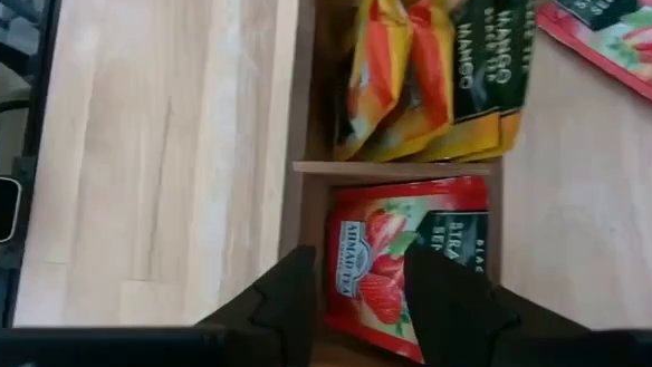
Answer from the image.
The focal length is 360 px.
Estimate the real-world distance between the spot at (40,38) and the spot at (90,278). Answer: 19.5 centimetres
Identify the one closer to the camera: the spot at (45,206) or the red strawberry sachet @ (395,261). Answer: the red strawberry sachet @ (395,261)
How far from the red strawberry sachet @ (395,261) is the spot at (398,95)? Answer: 6.0 centimetres
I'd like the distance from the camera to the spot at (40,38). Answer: 28.1 centimetres
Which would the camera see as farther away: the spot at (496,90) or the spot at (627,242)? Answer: the spot at (627,242)
